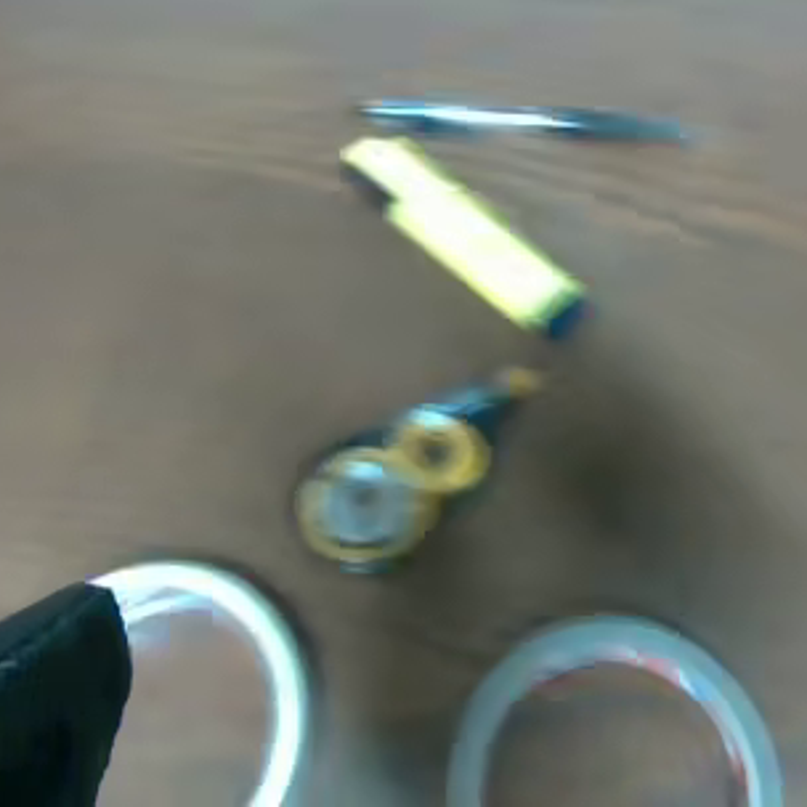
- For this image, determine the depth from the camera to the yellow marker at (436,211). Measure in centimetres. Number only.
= 34.3
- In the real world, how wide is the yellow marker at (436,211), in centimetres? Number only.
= 2.8
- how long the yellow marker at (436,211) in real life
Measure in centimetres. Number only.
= 12.0
